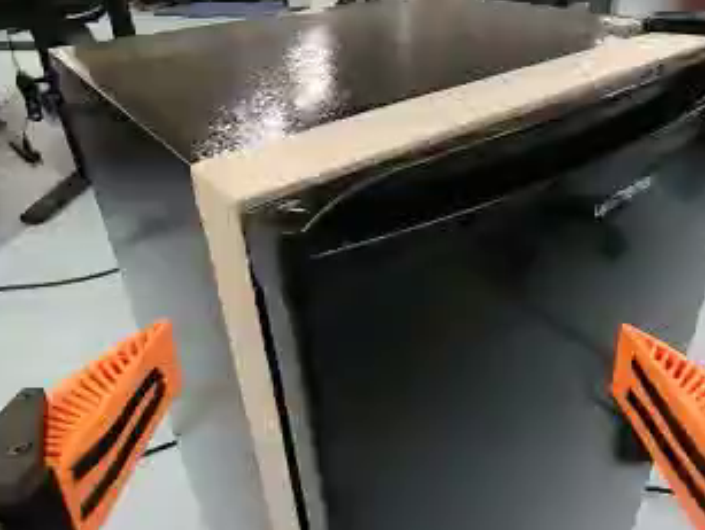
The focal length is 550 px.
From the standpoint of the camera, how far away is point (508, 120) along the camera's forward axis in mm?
283

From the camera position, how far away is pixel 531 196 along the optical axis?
0.897 ft

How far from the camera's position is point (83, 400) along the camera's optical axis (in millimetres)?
148

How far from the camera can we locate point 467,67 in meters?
0.359

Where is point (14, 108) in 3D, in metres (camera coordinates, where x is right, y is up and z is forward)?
(-1.822, 0.853, 3.055)

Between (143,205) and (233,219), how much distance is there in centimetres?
15.7

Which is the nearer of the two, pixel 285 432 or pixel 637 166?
pixel 285 432

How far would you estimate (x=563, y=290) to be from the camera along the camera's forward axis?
33.5 centimetres

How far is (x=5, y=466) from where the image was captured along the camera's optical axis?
12.1cm

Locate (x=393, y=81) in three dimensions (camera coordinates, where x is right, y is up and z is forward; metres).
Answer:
(0.026, 0.117, 0.340)

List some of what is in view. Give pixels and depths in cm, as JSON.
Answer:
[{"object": "door", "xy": [490, 402], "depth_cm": 33.9}]

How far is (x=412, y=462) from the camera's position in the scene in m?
0.313

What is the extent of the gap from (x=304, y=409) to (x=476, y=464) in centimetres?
16.1

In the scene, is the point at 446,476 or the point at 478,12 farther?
the point at 478,12

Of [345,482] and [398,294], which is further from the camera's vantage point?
[345,482]

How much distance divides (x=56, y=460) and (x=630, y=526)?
0.801m

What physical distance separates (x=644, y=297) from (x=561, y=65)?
19.8 centimetres

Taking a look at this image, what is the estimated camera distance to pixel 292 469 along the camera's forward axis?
1.005ft
